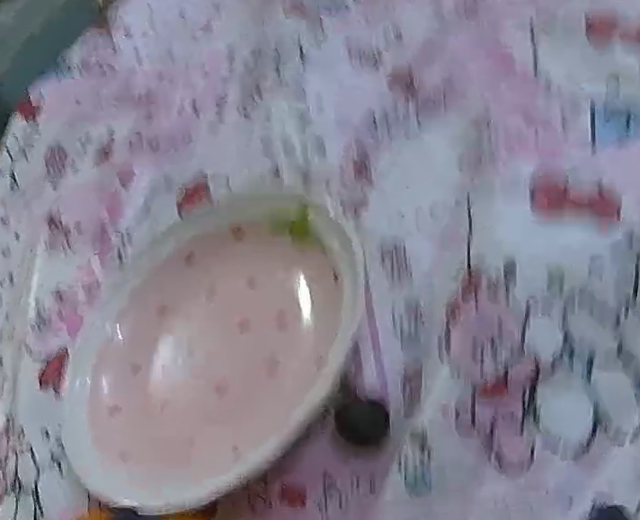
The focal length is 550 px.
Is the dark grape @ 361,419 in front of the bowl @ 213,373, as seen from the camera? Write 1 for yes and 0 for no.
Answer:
1
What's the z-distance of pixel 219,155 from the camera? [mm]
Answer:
Close to 418 millimeters.
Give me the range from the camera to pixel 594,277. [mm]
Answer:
The camera is 208 millimeters from pixel 594,277.
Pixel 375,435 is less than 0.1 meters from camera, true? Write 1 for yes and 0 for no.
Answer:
0
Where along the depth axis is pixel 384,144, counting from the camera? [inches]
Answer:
Close to 13.3 inches.
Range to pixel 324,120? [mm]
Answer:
Close to 371 millimeters.
